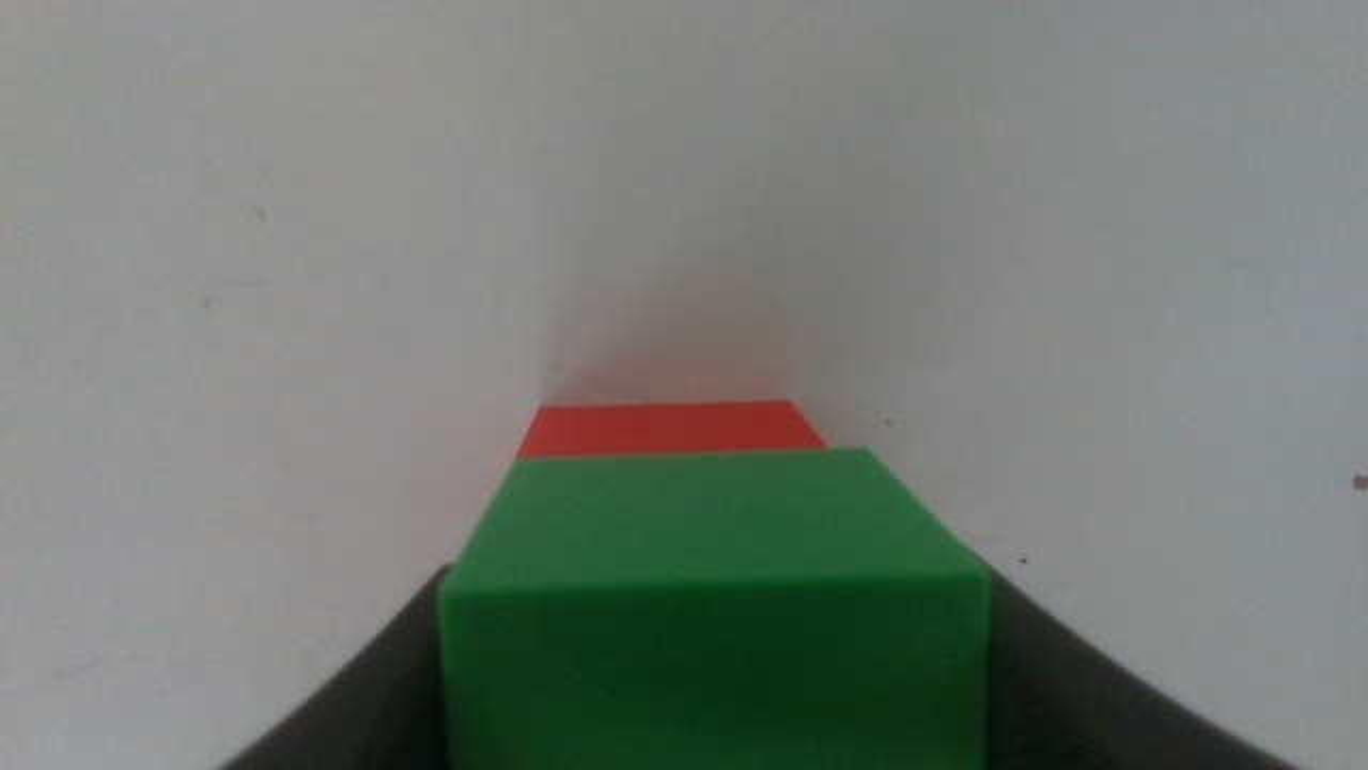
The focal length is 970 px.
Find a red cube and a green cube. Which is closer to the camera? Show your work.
Red cube: pixel (667, 430), depth ~ 17.1 cm
Green cube: pixel (717, 610), depth ~ 9.3 cm
Comparison: 9.3 < 17.1
Closer: green cube
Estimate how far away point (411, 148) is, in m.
0.171
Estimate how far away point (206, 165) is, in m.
0.169
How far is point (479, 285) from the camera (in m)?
0.175
